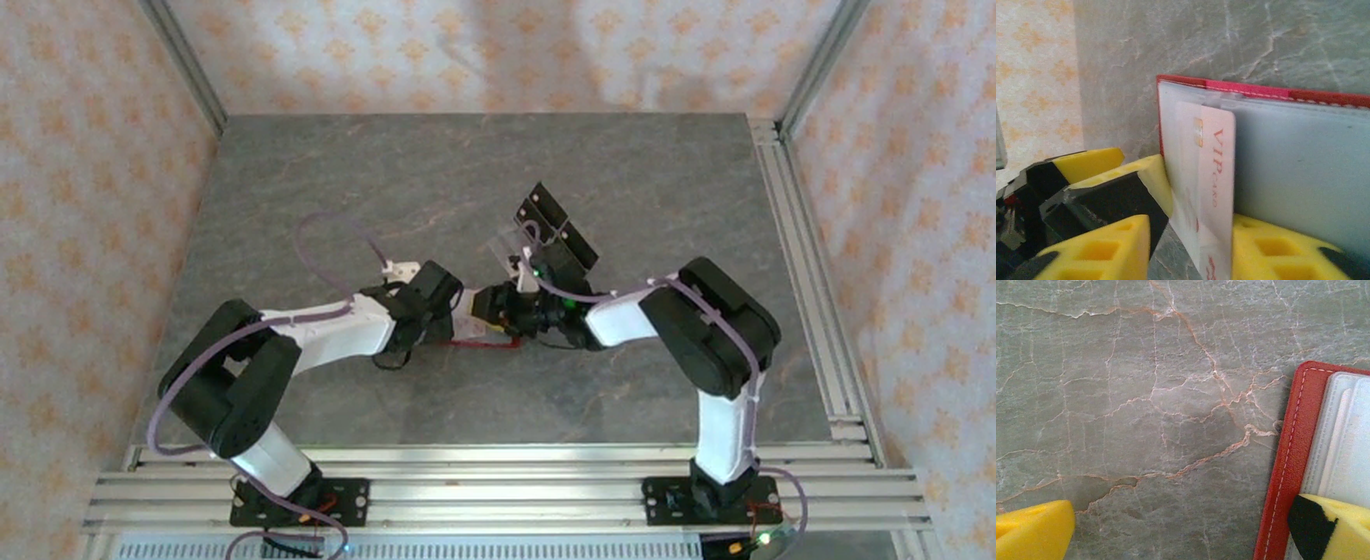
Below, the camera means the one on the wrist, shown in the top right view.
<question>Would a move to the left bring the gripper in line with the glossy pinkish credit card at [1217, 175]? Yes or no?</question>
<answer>no</answer>
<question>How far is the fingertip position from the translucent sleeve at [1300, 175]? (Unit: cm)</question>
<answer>4.8</answer>
